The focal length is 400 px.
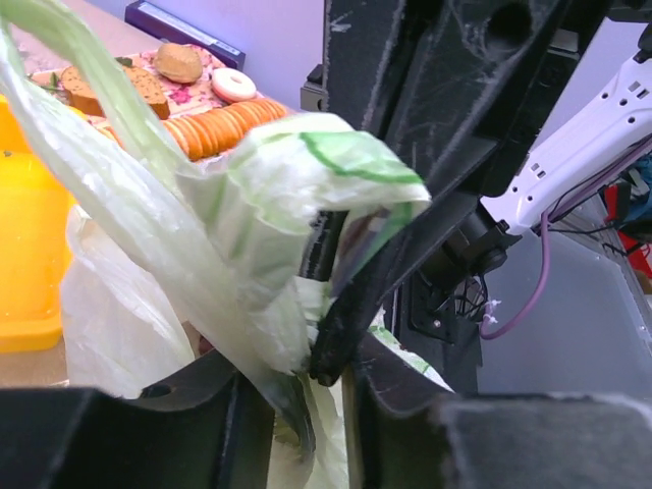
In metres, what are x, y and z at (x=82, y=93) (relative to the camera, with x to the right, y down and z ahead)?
(-0.293, -0.181, 0.459)

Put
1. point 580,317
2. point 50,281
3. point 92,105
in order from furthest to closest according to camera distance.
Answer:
point 580,317, point 92,105, point 50,281

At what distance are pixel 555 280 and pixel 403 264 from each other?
0.726m

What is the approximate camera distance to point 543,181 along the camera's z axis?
0.415m

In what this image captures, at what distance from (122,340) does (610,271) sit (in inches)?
38.44

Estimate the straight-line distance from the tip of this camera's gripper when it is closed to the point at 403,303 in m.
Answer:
0.385

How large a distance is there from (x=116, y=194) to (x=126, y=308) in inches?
2.94

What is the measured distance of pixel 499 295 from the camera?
24.29 inches

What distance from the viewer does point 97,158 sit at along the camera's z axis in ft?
0.271

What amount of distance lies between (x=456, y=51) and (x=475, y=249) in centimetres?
41.6

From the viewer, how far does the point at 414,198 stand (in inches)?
2.41

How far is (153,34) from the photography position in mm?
641

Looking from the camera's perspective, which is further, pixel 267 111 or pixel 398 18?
pixel 267 111

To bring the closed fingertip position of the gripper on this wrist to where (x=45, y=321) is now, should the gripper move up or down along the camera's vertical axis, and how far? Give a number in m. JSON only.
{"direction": "down", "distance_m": 0.027}

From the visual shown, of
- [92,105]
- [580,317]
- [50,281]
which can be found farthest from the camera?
[580,317]

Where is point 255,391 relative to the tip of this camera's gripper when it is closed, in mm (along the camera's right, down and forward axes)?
(-10, 9, -57)

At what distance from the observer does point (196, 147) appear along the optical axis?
49.2 cm

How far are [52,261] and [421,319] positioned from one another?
1.330 feet

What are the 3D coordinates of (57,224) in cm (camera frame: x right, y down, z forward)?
(-26.6, -2.2, 38.0)

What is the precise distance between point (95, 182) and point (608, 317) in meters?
0.872

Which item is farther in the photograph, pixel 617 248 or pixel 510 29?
pixel 617 248

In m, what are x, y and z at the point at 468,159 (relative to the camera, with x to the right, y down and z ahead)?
(0.034, -0.022, 0.100)

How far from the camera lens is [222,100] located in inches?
23.72

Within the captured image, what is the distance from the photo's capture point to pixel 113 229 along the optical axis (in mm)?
82

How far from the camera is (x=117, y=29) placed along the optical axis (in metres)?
0.607

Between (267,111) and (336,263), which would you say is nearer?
(336,263)

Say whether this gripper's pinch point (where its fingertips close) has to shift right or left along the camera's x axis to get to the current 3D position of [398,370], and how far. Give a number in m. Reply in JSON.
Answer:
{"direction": "right", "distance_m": 0.023}
